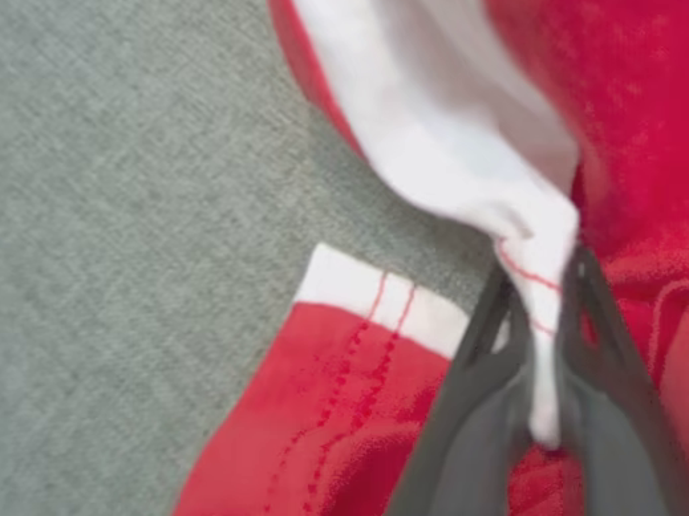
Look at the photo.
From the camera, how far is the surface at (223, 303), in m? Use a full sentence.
Measured from the camera, the surface at (223, 303) is 0.120 metres away.
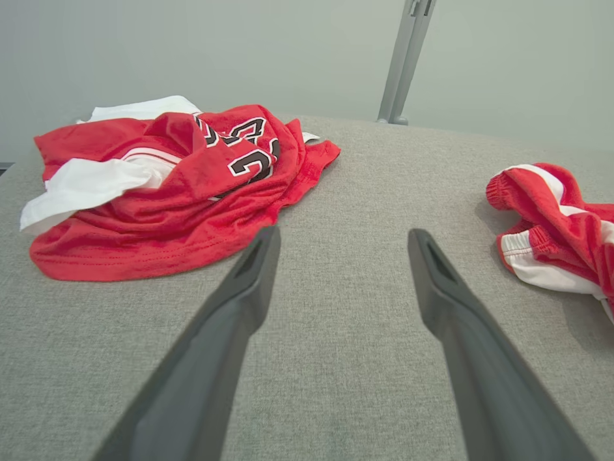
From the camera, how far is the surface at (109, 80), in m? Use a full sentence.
Measured from the camera, the surface at (109, 80) is 0.648 metres away.
